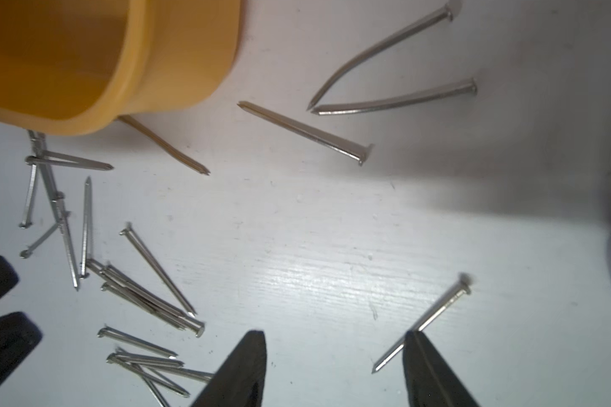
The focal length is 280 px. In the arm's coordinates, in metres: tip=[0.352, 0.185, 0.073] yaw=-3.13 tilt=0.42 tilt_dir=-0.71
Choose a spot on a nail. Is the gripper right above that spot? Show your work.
Nail: pixel (336, 143)
Where the gripper would land: (371, 263)
Offset right in the image ≈ -0.018 m
Offset up in the image ≈ 0.059 m
Image right, in the arm's axes = (cos(yaw), sin(yaw)) = (cos(-3.13), sin(-3.13)) = (-1.000, -0.012)
Image up, in the arm's axes = (-sin(yaw), cos(yaw)) = (0.012, -1.000)
Move = offset right × image right + offset up × image up = -0.018 × (-1.000, -0.012) + 0.059 × (0.012, -1.000) = (0.019, -0.059) m
Goal = tip + move = (0.352, 0.185) + (0.019, -0.059) = (0.371, 0.126) m
Distance to move = √(0.019² + (-0.059)²) = 0.062 m
Lined up (within 0.02 m)? 0.062 ≥ 0.02, so no
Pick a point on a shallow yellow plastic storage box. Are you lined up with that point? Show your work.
Shallow yellow plastic storage box: pixel (83, 29)
Where the gripper would land: (371, 263)
Offset right in the image ≈ -0.180 m
Offset up in the image ≈ 0.121 m
Image right, in the arm's axes = (cos(yaw), sin(yaw)) = (cos(-3.13), sin(-3.13)) = (-1.000, -0.012)
Image up, in the arm's axes = (-sin(yaw), cos(yaw)) = (0.012, -1.000)
Move = offset right × image right + offset up × image up = -0.180 × (-1.000, -0.012) + 0.121 × (0.012, -1.000) = (0.181, -0.119) m
Goal = tip + move = (0.352, 0.185) + (0.181, -0.119) = (0.533, 0.066) m
Distance to move = √(0.181² + (-0.119)²) = 0.217 m
Lined up (within 0.02 m)? 0.217 ≥ 0.02, so no
